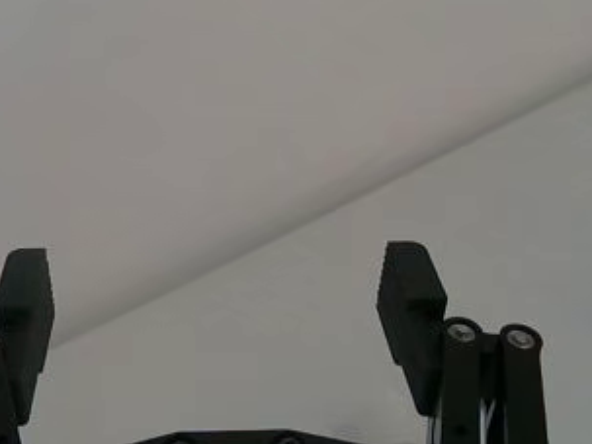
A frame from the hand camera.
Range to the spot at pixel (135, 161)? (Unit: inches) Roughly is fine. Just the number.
14
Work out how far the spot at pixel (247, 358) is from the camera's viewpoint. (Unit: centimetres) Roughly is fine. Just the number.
32
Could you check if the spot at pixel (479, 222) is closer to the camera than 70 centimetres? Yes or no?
yes
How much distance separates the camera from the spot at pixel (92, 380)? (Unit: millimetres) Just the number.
308
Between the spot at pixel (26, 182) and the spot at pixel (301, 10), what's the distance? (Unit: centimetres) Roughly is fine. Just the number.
16
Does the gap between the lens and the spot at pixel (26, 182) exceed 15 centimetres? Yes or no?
yes
